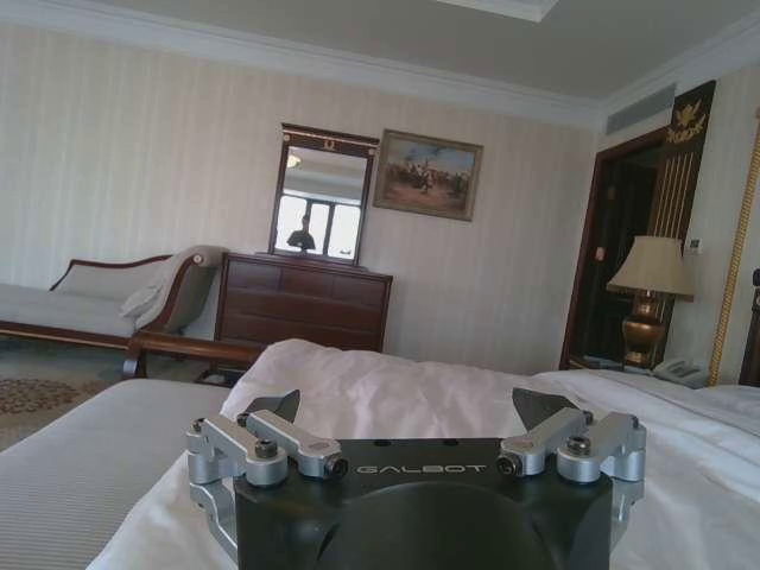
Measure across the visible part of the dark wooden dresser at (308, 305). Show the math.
Actual size ≈ 113.9 cm
Edges: (220, 296), (386, 314)
Apparent size = sqrt((386 - 220)^2 + (314 - 296)^2) = 167 px
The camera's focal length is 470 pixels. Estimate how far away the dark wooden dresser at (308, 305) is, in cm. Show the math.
Depth = focal length * actual size / apparent size = 470 * 113.9 / 167 = 320.6 cm
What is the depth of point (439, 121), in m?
3.71
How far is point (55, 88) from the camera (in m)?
3.40
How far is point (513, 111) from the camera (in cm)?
376.4
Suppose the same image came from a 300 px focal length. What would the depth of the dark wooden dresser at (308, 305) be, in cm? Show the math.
Depth = focal length * actual size / apparent size = 300 * 113.9 / 167 = 204.6 cm
